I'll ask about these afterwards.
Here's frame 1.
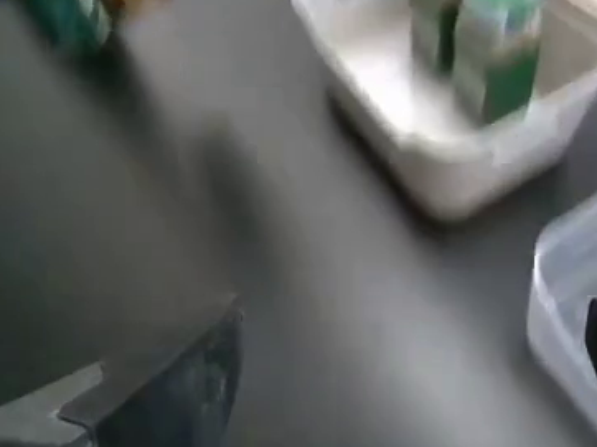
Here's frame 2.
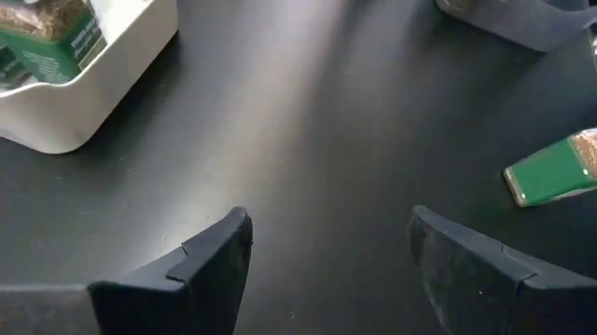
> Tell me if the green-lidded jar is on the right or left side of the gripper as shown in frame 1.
right
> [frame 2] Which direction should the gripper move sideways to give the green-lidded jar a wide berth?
left
